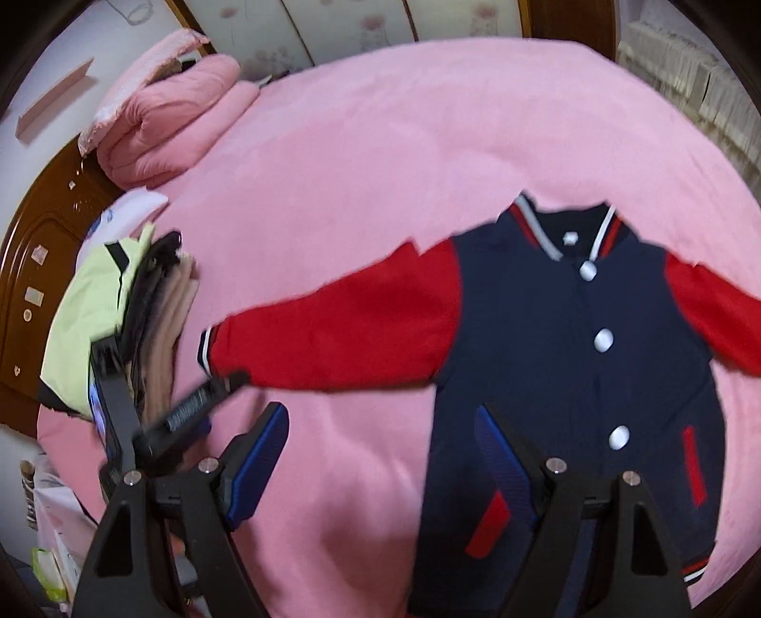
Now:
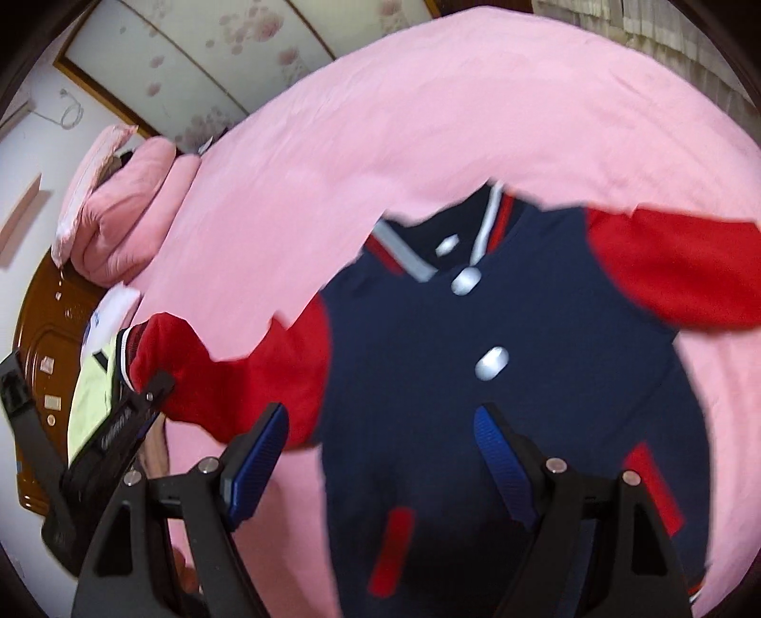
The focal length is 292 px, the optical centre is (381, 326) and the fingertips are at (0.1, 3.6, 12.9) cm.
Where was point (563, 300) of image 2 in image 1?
[648, 309]
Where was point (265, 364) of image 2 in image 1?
[390, 287]
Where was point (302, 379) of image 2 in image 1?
[436, 313]
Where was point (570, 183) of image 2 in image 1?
[655, 227]
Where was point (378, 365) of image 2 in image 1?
[514, 318]
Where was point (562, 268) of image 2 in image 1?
[649, 286]
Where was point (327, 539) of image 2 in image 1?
[423, 491]
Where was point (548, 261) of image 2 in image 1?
[641, 278]
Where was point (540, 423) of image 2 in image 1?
[629, 395]
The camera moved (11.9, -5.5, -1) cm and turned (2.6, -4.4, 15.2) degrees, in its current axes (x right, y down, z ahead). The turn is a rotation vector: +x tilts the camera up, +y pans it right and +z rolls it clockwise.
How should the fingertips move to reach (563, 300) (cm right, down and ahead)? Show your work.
Same point in image 1: (648, 309)
Lens distortion: too large to triangulate
Depth: about 17.3 cm
Right of the camera: about 12.6 cm
Down from the camera: about -1.8 cm
From the fingertips = (right, down, depth) - fingertips = (12.6, -1.8, 17.3) - (0.1, 3.6, 12.9) = (12.5, -5.4, 4.4) cm
Between the fingers? no
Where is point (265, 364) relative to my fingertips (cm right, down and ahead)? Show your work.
Same point in image 1: (390, 287)
Lens distortion: small
Without the rotation = (390, 287) rotated by (-2.6, 4.4, -15.2) degrees = (403, 296)
Shift in x = 403 - 265 = 138 px
Pixels from centre = 403 - 381 = 22 px
Depth = (focal length * move right - pixels from centre * move ahead) / shift = (292 * 11.9 - 22 * (-1)) / 138 = (3474.8 - (-22)) / 138 = 3496.8 / 138 = 25.3 cm
Right of the camera: about -10.8 cm
Down from the camera: about 3.5 cm
From the fingertips = (right, down, depth) - fingertips = (-10.8, 3.5, 25.3) - (0.1, 3.6, 12.9) = (-10.9, -0.1, 12.4) cm
Between the fingers? no
